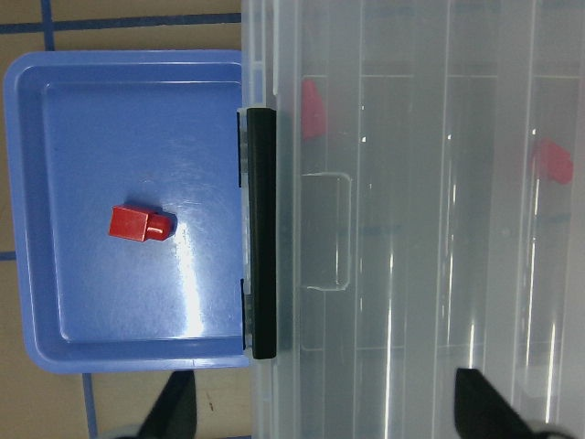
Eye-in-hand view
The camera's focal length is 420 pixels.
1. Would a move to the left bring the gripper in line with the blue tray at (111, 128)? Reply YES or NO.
YES
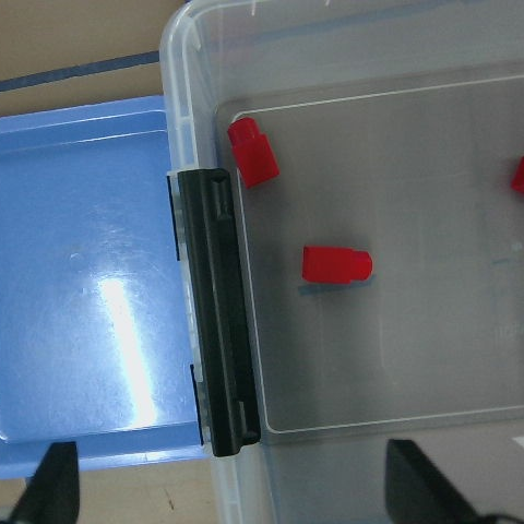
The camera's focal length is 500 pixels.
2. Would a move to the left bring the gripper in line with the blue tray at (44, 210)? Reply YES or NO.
YES
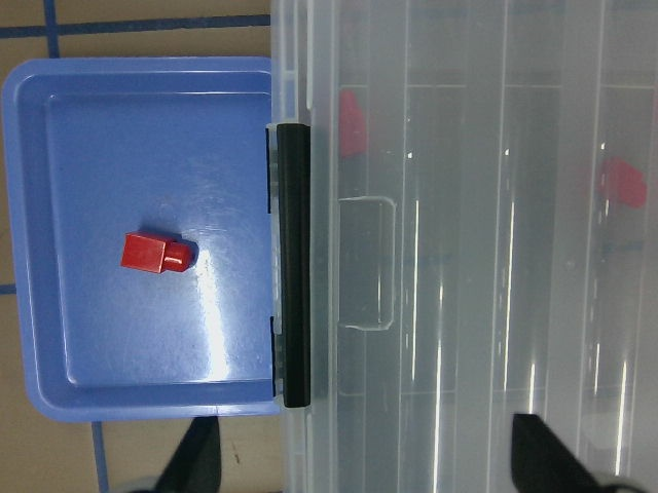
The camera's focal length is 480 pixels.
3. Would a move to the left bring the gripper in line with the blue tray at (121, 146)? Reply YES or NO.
YES
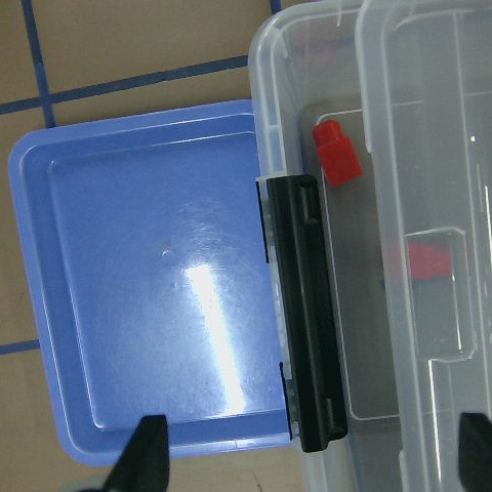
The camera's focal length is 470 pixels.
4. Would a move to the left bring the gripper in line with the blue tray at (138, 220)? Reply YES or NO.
YES
